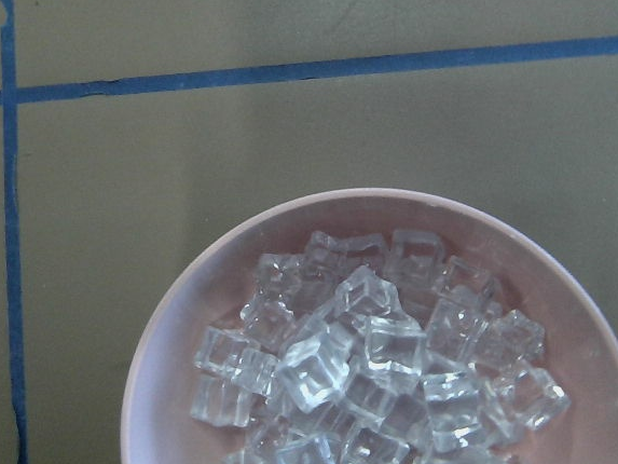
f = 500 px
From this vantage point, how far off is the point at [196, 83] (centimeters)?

30.5 centimeters

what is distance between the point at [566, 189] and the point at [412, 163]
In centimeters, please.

8.7 centimeters

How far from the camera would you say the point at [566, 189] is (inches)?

11.0 inches

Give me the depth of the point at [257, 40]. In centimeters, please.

30.1 centimeters

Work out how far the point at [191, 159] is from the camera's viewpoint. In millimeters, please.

305 millimeters

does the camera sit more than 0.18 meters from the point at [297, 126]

yes

